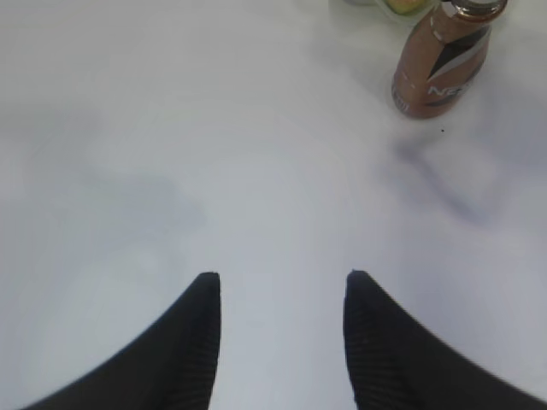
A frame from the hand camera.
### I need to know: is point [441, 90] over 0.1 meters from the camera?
yes

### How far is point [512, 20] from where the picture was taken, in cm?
38.8 centimeters

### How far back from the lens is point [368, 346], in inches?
3.7 inches

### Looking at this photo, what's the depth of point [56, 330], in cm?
37.3 centimeters

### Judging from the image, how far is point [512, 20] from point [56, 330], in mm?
494 millimeters

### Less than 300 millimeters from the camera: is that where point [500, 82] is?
no

